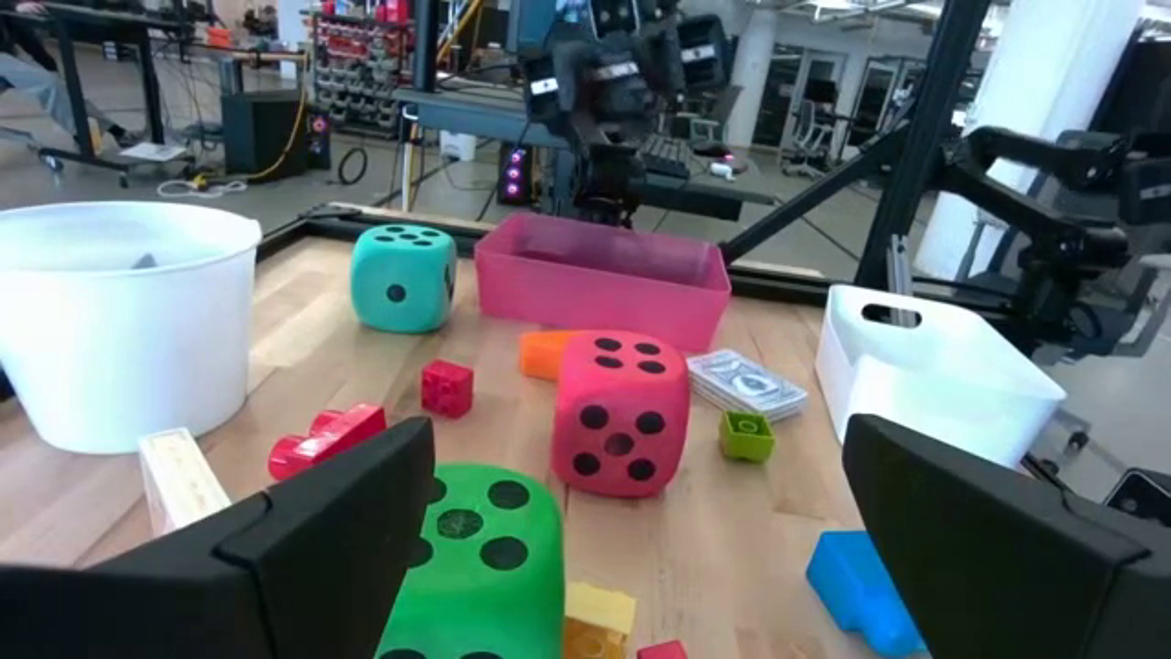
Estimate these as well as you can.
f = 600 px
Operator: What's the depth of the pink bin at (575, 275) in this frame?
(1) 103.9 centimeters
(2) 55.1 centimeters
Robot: (2) 55.1 centimeters
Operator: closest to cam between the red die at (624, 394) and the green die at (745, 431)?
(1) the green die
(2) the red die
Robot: (2) the red die
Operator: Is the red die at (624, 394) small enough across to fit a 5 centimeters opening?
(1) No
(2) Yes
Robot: (1) No
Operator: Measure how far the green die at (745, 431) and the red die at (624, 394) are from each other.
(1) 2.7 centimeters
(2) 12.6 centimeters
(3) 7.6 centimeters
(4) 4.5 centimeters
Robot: (2) 12.6 centimeters
